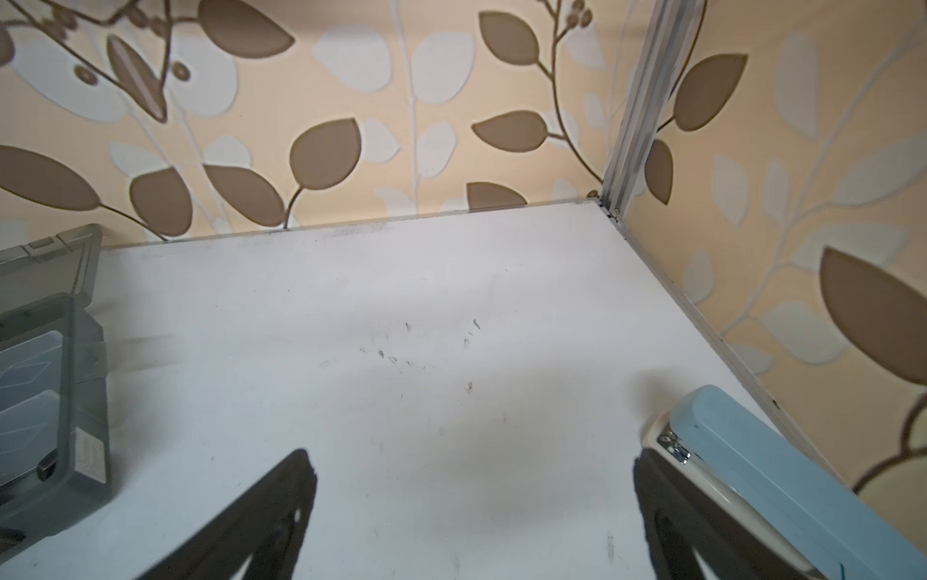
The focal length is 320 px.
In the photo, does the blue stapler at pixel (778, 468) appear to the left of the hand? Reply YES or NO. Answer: NO.
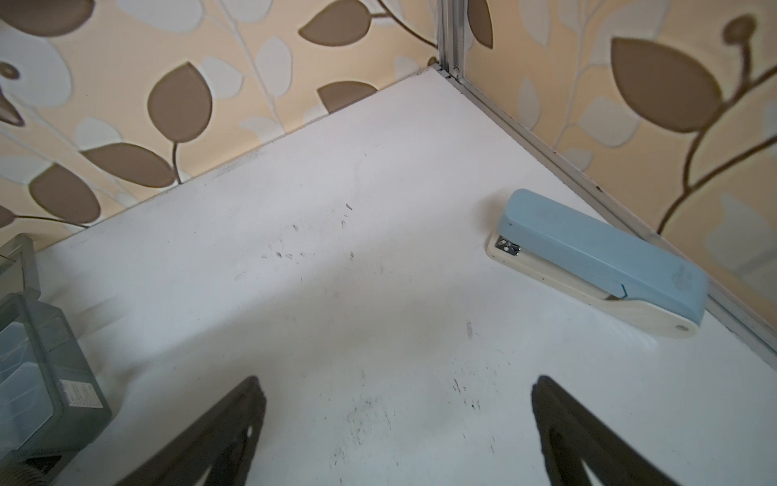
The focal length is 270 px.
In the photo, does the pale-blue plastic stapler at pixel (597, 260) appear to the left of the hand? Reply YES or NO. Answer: NO.
